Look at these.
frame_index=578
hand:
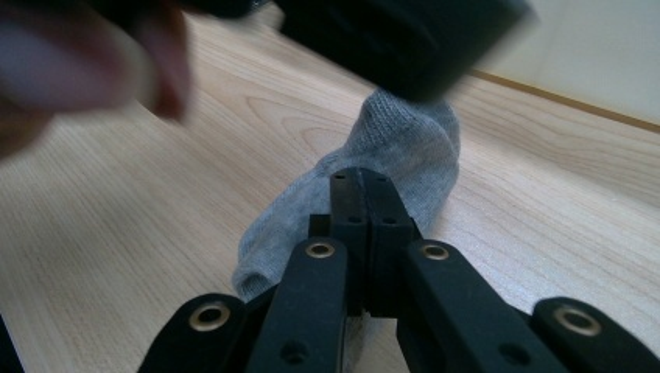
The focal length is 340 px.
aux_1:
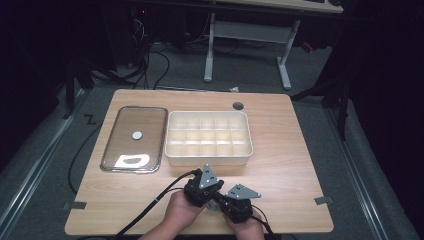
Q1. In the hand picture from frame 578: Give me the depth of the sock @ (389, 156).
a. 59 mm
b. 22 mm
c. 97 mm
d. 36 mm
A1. c

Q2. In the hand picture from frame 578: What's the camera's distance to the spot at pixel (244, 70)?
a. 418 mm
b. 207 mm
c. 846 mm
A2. b

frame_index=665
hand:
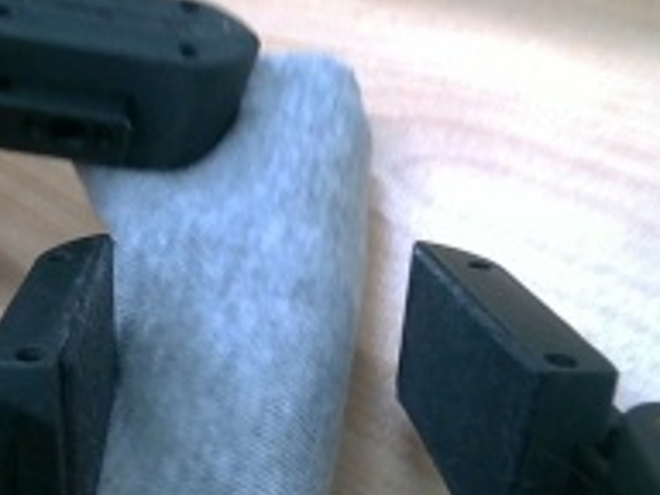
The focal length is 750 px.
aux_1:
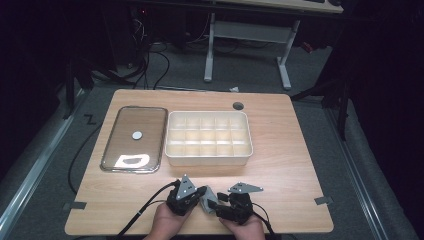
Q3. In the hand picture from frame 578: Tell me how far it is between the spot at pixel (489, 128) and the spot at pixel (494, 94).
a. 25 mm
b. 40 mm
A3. a

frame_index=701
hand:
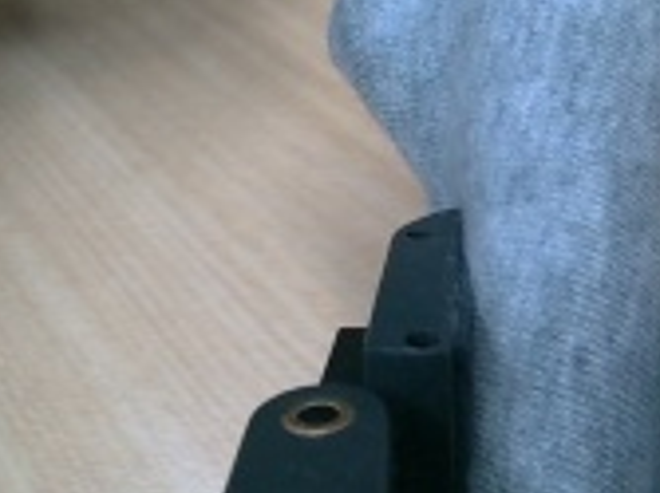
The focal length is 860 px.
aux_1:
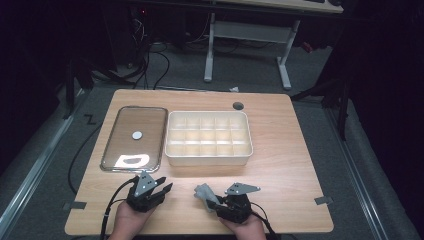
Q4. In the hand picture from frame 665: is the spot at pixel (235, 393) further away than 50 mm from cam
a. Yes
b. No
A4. a

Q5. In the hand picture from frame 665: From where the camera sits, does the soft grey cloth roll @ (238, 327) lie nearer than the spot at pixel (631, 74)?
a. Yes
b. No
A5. a

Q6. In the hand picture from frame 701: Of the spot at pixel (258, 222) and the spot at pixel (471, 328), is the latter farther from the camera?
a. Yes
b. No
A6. b

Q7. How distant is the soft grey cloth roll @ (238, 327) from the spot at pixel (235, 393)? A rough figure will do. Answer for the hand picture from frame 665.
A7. 8 mm

